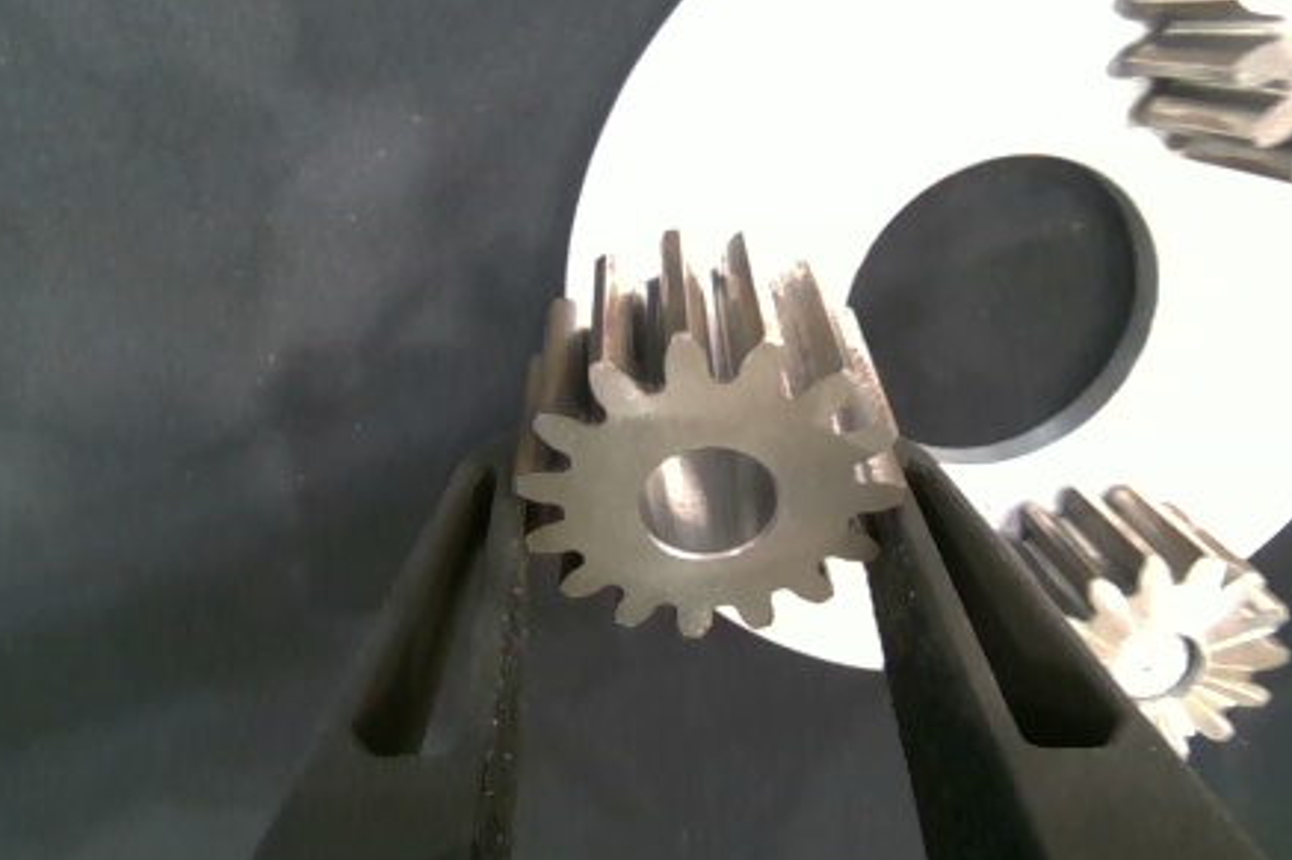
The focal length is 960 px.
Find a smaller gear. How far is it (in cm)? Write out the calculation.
Location: (1175, 616)
Edge pixels: (1068, 490), (1256, 707)
Size in pixels = √((1256 - 1068)² + (707 - 490)²) = 287 px
True size ≈ 4.4 cm
Distance from the camera = focal length × true size / size in pixels = 960 × 4.4 / 287 = 14.7 cm
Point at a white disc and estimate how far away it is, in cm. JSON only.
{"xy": [835, 87], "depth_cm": 13.8}
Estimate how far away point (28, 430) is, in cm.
16.8
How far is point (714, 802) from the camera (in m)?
0.207
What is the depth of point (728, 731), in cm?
19.8
